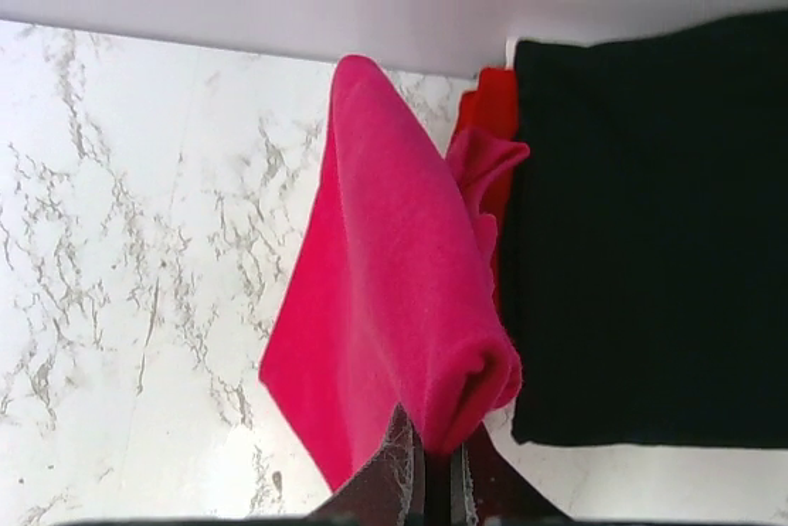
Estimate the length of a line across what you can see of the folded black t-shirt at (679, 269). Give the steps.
Physical size ~ 24.0 cm
Endpoints: (677, 33), (682, 446)
Size in the image = sqrt((682 - 677)**2 + (446 - 33)**2) = 413 px
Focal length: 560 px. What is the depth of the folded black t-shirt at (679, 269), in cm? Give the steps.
Distance = focal length * physical size / size in the image = 560 * 24.0 / 413 = 32.5 cm
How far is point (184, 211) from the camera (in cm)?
41.5
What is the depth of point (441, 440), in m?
0.113
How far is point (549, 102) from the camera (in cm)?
31.9
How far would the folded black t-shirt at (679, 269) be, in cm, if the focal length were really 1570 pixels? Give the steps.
Distance = focal length * physical size / size in the image = 1570 * 24.0 / 413 = 91.2 cm
